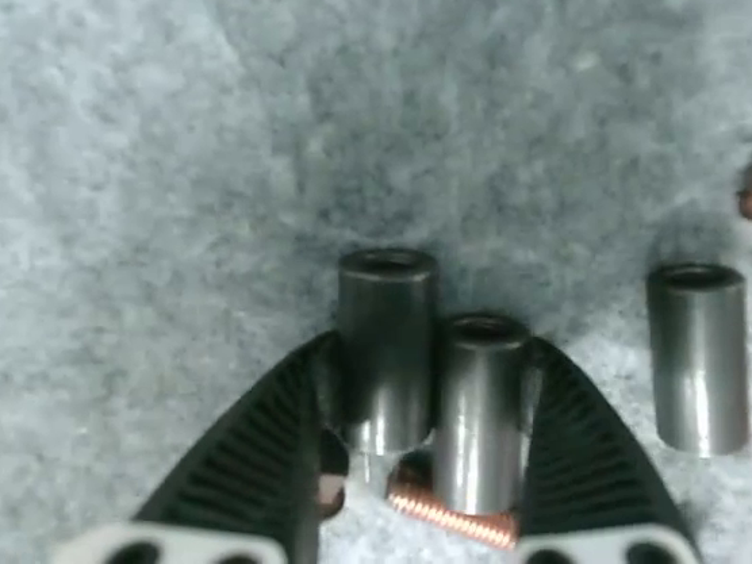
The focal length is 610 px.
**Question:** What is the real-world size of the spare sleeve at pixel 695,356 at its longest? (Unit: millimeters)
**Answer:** 40 mm

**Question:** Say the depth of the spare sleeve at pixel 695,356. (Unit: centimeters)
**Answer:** 12.3 cm

